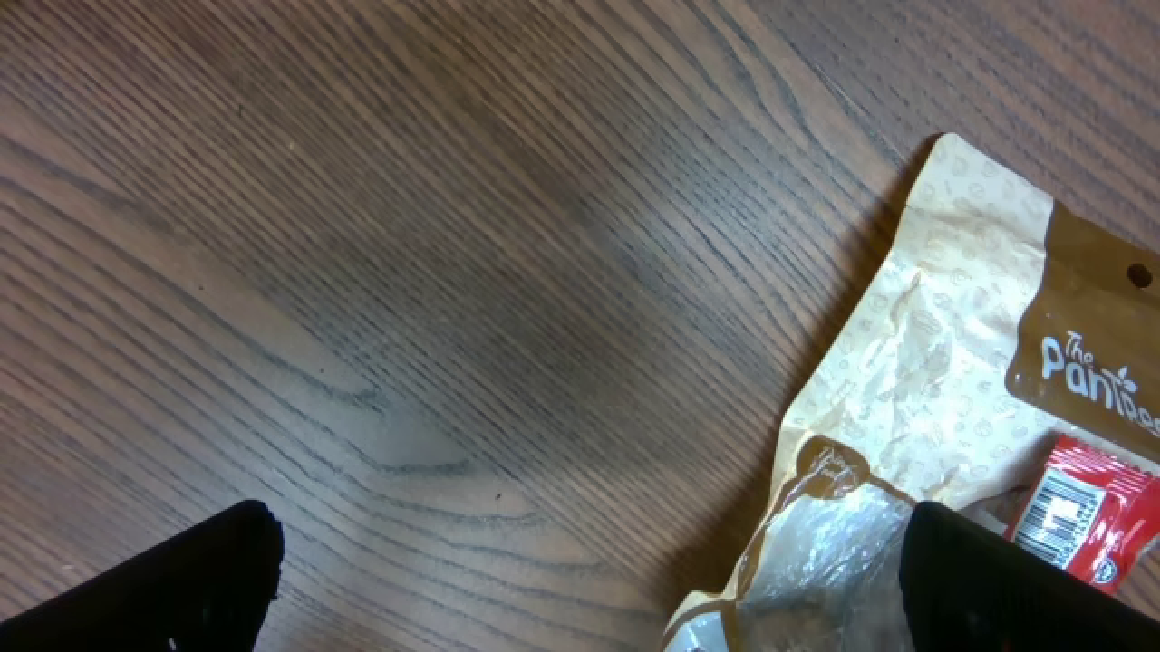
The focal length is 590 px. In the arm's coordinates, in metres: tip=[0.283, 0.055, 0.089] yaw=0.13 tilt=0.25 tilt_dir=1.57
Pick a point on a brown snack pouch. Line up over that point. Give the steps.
Brown snack pouch: at (992, 354)
Going straight down, the gripper lands at: (570, 365)
Gap right in the image ≈ 0.141 m
Gap up in the image ≈ 0.005 m
Image right, in the arm's axes = (cos(yaw), sin(yaw)) = (cos(0.13), sin(0.13)) = (0.992, 0.130)
Image up, in the arm's axes = (-sin(yaw), cos(yaw)) = (-0.130, 0.992)
Move = gap right × image right + gap up × image up = 0.141 × (0.992, 0.130) + 0.005 × (-0.130, 0.992) = (0.139, 0.023) m
New position = tip + move = (0.283, 0.055) + (0.139, 0.023) = (0.422, 0.078) m
Distance to move = √(0.139² + 0.023²) = 0.141 m
Lined up already (within 0.02 m)? 0.141 ≥ 0.02, so no
